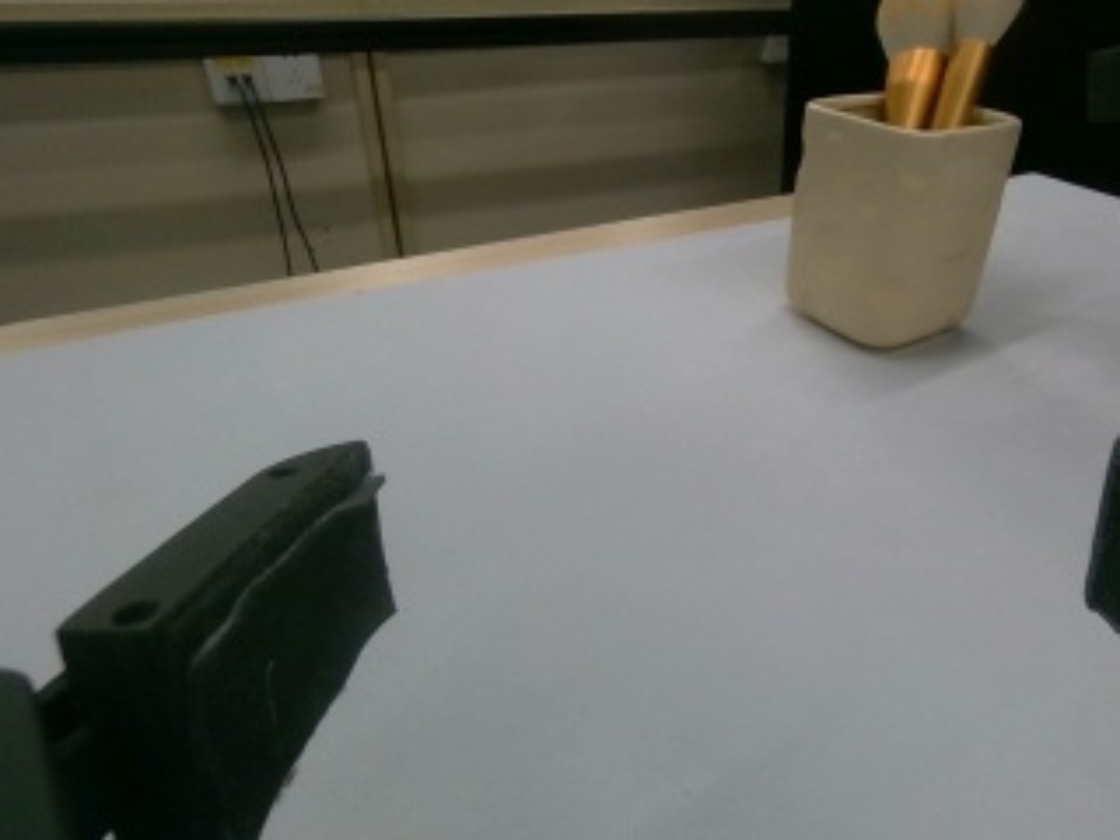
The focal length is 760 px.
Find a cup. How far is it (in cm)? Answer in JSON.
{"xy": [897, 201], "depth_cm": 34.0}
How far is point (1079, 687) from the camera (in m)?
0.22
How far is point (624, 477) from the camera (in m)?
0.30
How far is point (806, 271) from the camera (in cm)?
39.6
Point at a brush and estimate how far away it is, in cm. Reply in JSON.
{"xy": [911, 68], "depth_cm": 37.4}
